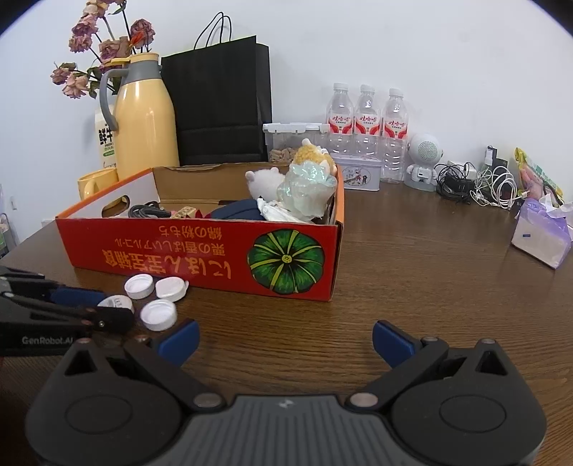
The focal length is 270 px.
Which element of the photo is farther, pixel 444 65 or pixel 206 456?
pixel 444 65

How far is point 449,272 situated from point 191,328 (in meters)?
0.265

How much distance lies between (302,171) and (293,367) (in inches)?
7.78

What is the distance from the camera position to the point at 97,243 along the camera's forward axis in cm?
23.3

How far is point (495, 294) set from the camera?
219 millimetres

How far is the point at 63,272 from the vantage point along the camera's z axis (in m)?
0.259

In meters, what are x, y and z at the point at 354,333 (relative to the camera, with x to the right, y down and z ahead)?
(0.050, 0.057, 0.191)

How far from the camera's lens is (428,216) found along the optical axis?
15.84 inches

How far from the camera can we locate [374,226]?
14.17 inches

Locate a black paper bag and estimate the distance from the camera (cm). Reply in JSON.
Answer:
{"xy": [218, 103], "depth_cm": 49.2}

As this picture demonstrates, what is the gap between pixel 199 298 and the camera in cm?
22.6

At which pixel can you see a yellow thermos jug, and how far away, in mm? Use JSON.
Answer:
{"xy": [143, 118], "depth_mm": 399}

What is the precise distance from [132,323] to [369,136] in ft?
1.848

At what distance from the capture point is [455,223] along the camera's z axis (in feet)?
1.253

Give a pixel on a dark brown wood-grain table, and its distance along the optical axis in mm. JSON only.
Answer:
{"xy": [412, 251], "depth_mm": 298}

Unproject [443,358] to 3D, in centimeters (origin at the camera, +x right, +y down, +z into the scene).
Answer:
(5.2, 3.3, 7.4)

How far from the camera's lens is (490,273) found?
0.830ft

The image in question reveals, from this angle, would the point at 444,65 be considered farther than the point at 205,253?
Yes

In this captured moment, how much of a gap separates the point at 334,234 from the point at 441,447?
0.160m

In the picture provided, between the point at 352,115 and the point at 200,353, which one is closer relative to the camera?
the point at 200,353
